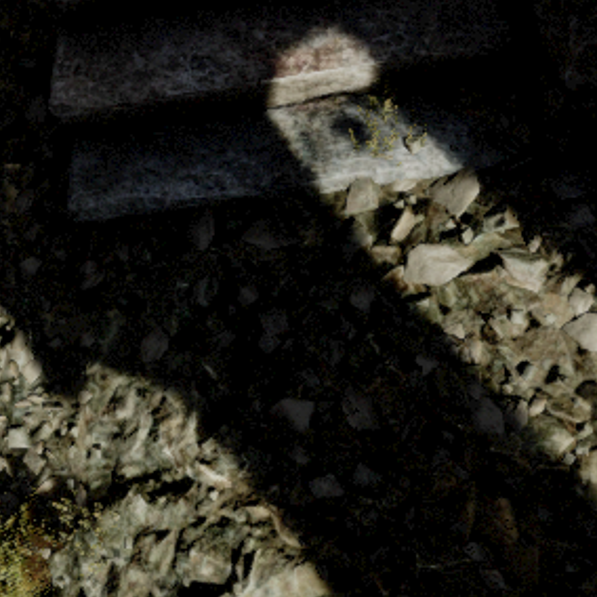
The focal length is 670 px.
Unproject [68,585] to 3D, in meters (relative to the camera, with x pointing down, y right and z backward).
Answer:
(1.37, -1.13, -3.33)

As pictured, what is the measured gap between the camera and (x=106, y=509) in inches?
133

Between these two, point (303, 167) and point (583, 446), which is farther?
point (303, 167)

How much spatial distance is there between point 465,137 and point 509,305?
2.70 feet

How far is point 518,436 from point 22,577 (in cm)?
231

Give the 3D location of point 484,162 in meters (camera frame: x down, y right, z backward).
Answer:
(-0.66, 0.85, -3.35)

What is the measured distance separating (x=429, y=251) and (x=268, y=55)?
1.24 meters

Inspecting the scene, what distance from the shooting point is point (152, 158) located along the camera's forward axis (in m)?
3.61

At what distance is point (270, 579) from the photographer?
317 centimetres

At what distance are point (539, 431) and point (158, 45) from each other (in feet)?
8.35

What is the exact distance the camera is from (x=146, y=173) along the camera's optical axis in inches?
141

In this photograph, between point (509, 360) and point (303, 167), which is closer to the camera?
point (509, 360)

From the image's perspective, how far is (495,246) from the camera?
3.28 meters

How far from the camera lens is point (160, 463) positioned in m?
3.37

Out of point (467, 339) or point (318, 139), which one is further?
point (318, 139)

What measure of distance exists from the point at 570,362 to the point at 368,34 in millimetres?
1707

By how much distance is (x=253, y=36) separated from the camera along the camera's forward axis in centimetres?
337

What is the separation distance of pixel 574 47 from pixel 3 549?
3.29m

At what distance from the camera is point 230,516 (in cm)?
325

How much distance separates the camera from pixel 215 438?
11.0ft

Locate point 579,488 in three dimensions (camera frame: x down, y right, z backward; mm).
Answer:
(702, 1043, -3033)
